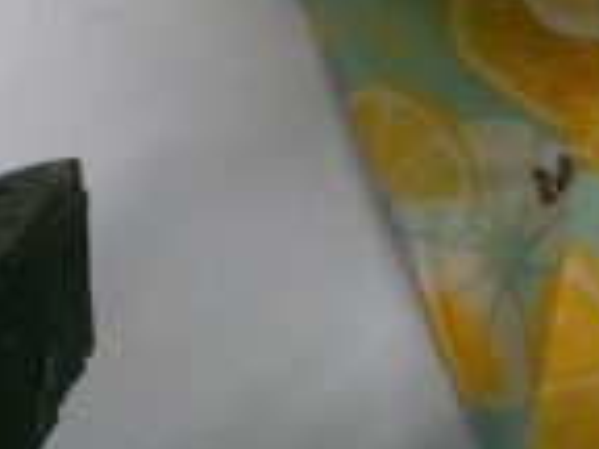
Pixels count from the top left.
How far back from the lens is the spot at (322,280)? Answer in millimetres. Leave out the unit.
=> 141
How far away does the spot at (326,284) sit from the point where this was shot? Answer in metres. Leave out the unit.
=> 0.141
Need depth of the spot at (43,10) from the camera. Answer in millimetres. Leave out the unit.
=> 159
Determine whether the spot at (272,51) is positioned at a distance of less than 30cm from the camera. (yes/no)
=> Yes
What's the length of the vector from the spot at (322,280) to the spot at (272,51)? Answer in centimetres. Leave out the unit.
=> 4.2
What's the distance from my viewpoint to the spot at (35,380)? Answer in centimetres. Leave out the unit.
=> 8.5
